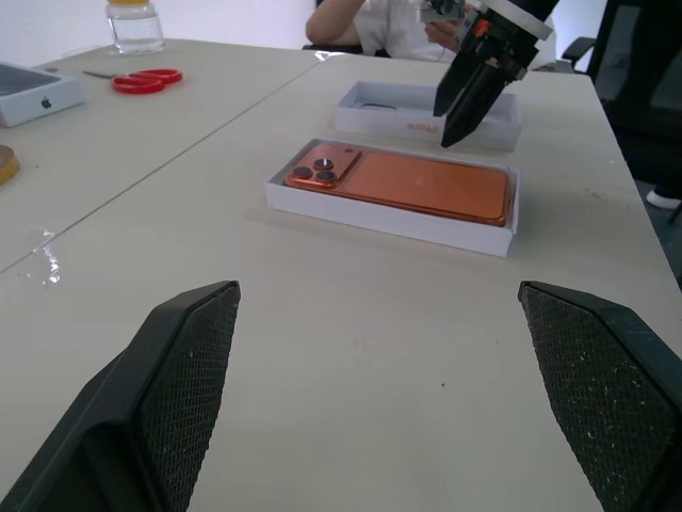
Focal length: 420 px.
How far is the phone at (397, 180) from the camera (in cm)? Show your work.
Actual size ≈ 15.8 cm
Edges: (294, 163), (509, 199)
Size in the image = √((509 − 294)² + (199 − 163)²) = 218 px
Depth = focal length × actual size ÷ size in the image = 420 × 15.8 ÷ 218 = 30.4 cm
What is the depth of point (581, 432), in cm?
7.9
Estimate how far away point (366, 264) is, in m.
0.262
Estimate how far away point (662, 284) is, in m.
0.249
